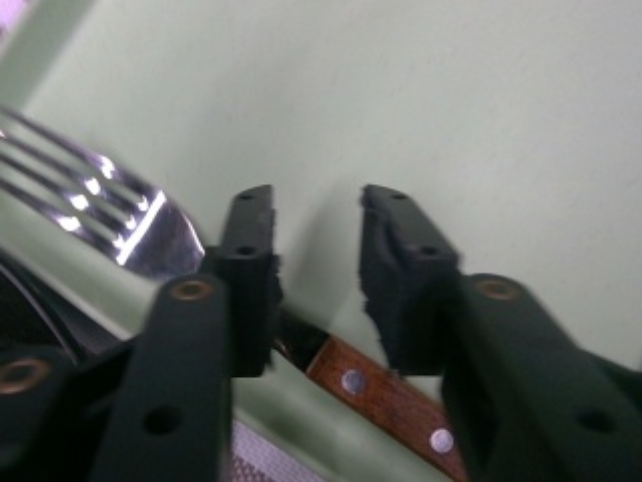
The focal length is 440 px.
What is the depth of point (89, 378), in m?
0.066
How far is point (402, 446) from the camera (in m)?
0.120
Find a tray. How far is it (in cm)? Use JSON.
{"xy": [520, 109], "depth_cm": 12.7}
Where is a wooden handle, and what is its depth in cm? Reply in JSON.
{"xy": [394, 406], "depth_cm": 11.5}
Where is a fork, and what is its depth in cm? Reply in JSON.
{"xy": [109, 207], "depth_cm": 12.9}
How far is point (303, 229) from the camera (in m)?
0.127
